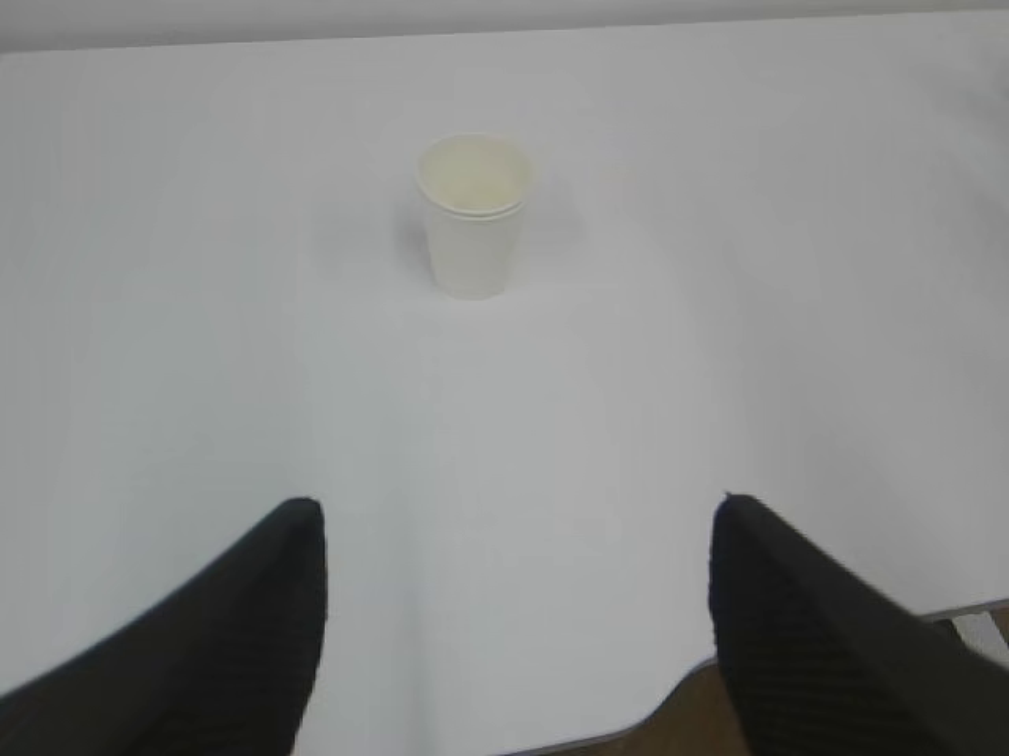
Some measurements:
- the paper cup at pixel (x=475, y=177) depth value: 497 mm
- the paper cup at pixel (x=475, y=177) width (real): 58 mm
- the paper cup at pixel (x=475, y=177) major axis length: 104 mm
